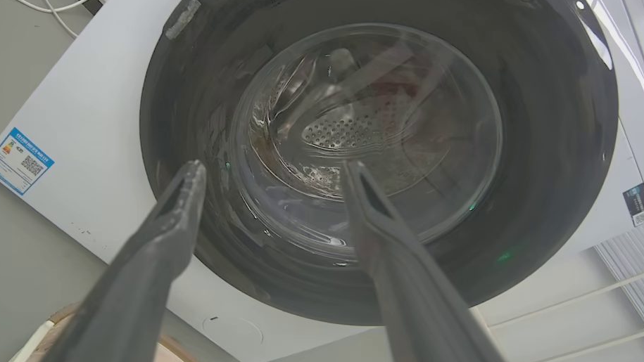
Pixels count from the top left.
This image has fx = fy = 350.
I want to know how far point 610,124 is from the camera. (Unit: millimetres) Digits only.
339
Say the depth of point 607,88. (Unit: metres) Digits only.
0.322
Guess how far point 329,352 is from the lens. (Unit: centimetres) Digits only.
101.2
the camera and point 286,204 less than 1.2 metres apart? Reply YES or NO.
YES
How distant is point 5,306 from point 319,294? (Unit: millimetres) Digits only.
446
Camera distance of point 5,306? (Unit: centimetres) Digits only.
44.1
